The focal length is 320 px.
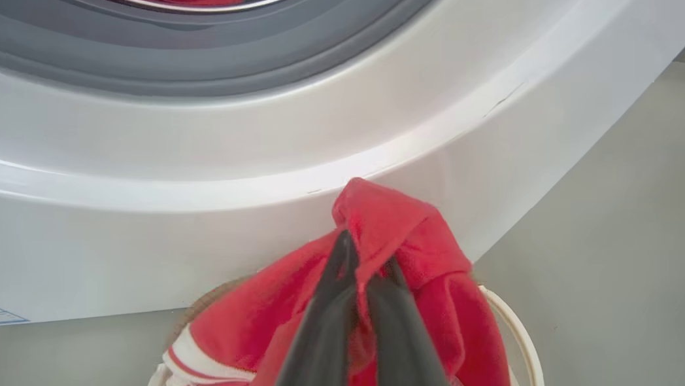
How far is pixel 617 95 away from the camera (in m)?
0.197

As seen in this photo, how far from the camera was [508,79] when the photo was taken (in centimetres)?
18.6

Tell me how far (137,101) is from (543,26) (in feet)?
0.754

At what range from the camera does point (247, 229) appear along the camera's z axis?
0.886 feet

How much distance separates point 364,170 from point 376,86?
0.063m

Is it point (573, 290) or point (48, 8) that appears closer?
point (48, 8)

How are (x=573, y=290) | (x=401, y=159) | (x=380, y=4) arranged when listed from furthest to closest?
(x=573, y=290) → (x=401, y=159) → (x=380, y=4)

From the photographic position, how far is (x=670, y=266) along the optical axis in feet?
1.823

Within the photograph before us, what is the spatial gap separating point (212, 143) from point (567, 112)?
0.239 metres

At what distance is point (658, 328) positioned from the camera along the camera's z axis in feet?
1.563

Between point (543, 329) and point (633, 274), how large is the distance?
0.245 metres

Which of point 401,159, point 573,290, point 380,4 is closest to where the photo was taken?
point 380,4

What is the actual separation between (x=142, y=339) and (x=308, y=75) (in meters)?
0.381

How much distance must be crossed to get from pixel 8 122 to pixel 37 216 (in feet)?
0.241

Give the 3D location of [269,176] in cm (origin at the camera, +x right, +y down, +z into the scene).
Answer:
(-5.4, -1.2, 24.2)

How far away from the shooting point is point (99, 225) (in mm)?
237

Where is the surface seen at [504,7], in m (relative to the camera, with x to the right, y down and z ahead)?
(0.086, -0.098, 0.160)

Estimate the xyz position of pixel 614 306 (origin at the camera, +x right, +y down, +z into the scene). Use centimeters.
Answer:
(44.3, 18.6, 48.9)

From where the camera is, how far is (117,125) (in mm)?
191

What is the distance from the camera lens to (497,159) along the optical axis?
0.781ft

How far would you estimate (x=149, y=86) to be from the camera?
0.176m

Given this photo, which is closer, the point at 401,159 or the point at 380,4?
the point at 380,4
